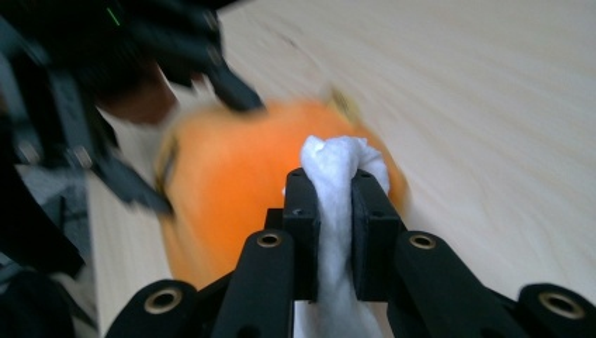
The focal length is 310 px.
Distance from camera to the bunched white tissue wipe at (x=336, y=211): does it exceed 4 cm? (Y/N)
Y

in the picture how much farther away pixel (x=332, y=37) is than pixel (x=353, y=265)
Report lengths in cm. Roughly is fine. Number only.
28

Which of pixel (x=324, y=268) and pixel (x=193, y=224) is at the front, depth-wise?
pixel (x=324, y=268)

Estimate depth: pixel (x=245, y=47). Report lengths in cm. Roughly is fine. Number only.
39

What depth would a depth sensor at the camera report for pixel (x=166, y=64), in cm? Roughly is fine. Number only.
16

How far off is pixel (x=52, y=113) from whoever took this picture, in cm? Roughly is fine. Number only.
14

